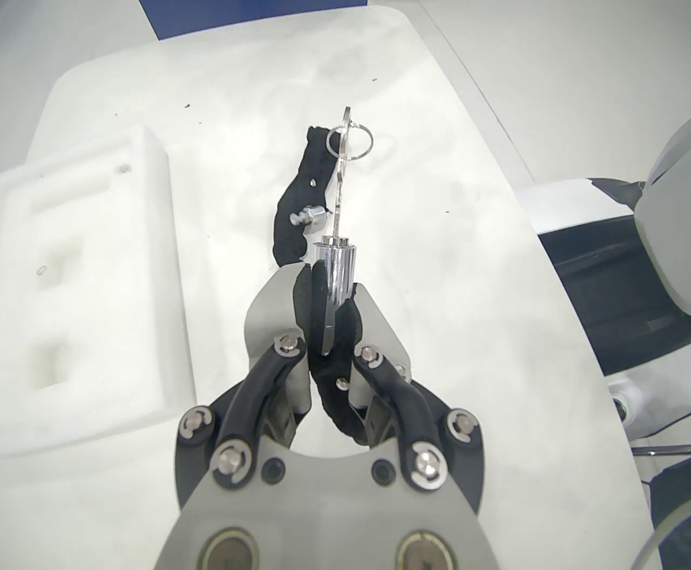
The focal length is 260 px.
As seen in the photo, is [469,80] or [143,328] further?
[469,80]

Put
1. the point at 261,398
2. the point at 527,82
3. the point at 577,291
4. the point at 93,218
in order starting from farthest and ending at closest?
the point at 527,82, the point at 577,291, the point at 93,218, the point at 261,398

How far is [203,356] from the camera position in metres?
0.23

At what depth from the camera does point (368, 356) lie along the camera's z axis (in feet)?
0.29

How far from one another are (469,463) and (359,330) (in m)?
0.05

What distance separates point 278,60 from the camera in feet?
1.19

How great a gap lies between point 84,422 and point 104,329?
7.1 centimetres

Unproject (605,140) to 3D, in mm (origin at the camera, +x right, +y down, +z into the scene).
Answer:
(1309, -709, 1104)

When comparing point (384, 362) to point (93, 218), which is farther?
point (93, 218)

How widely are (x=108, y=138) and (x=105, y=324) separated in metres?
0.22

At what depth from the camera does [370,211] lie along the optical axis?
0.895 ft

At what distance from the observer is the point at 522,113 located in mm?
1146

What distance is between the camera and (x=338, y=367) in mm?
107

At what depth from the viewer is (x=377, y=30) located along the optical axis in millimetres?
384

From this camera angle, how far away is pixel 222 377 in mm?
221

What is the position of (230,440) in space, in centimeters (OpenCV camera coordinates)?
(-2.5, 3.8, 6.4)

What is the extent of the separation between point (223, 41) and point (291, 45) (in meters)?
0.11

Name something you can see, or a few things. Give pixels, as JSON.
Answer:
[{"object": "key", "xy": [341, 172]}]
